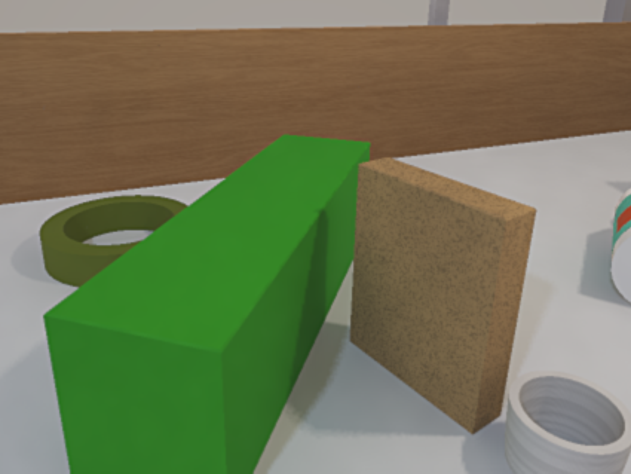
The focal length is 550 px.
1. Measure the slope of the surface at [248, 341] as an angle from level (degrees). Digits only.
90
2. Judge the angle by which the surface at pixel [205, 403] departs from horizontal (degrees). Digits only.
90
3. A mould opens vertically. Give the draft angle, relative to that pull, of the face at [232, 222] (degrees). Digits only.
90
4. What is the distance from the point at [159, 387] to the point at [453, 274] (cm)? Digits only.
12.5
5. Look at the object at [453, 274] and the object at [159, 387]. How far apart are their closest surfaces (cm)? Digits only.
1.8
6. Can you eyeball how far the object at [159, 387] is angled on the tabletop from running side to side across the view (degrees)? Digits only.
74
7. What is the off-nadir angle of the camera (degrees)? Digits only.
65
